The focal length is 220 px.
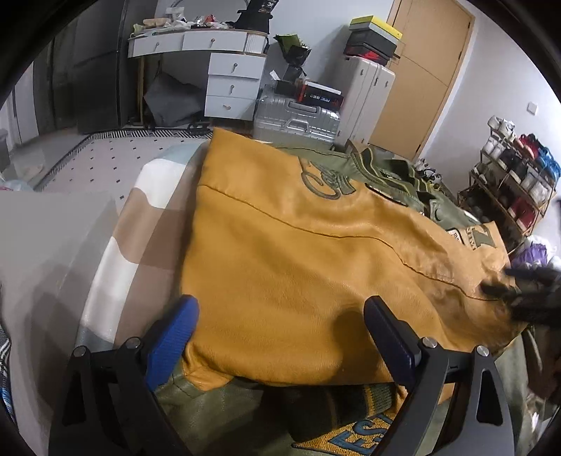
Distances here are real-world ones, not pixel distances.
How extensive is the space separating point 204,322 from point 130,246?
8.0 cm

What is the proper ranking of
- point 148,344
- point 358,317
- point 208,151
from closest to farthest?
point 148,344 → point 358,317 → point 208,151

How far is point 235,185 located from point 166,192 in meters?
0.07

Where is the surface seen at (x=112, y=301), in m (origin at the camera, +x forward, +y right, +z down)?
(0.095, -0.101, 0.039)

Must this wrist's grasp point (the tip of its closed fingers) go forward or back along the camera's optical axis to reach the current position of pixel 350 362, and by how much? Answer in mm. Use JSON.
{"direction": "back", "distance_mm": 35}

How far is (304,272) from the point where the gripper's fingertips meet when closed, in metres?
0.02

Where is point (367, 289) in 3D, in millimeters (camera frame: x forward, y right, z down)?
(131, 58, 35)

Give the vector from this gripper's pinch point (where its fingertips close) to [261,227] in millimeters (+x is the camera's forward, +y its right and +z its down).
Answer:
(18, -13, -41)

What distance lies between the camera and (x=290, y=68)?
1208 millimetres

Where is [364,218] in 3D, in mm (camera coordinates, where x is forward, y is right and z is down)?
(181, 75, -17)

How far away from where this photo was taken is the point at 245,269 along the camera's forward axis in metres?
0.13

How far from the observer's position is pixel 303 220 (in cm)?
16.5

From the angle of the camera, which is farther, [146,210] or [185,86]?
[185,86]

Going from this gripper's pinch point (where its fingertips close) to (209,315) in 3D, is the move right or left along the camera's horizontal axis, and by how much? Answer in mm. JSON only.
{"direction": "left", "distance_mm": 37}

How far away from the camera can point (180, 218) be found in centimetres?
15.8

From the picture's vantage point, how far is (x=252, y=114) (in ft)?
4.03

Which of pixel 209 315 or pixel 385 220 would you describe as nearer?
pixel 209 315

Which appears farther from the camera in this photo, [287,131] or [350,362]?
[287,131]

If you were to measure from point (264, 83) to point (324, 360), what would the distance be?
1489mm

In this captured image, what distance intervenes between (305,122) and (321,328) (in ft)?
3.87

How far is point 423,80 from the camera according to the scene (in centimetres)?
120.3

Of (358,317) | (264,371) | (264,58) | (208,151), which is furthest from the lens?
(264,58)

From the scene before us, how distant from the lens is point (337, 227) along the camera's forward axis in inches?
6.64

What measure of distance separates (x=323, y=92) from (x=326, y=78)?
66.6cm

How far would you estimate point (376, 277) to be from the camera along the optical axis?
140mm

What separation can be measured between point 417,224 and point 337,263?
0.11 metres

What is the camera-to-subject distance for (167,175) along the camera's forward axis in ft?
0.59
